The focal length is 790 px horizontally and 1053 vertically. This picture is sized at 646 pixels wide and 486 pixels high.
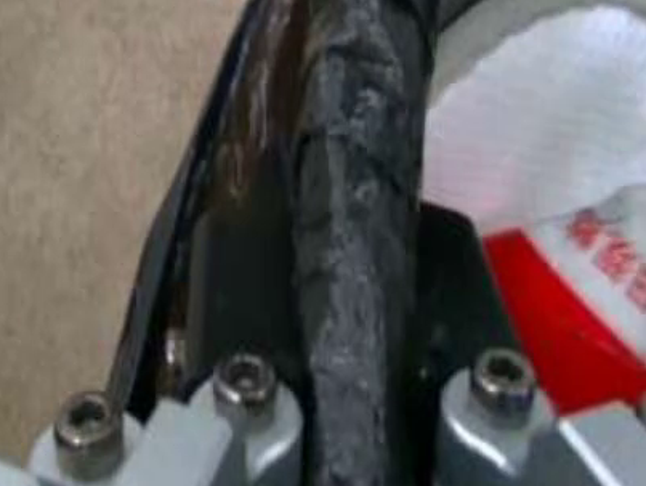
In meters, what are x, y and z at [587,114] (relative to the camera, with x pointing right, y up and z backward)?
(0.060, 0.022, -0.186)

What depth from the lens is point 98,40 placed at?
67.5cm

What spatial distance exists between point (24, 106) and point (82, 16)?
10.1 centimetres

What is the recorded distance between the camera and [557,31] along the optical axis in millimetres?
177

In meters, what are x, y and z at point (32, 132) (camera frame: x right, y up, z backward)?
(-0.228, 0.066, -0.602)

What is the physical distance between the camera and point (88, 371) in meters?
0.529

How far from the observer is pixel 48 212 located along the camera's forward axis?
0.575 meters

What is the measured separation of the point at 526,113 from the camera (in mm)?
183

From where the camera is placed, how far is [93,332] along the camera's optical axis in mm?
545

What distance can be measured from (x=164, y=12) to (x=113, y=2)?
48mm

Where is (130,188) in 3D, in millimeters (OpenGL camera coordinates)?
(-151, 33, -612)

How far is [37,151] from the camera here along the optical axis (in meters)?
0.596

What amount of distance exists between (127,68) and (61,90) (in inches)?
2.48

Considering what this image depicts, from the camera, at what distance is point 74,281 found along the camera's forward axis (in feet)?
1.824

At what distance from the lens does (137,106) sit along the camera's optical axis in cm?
65.4
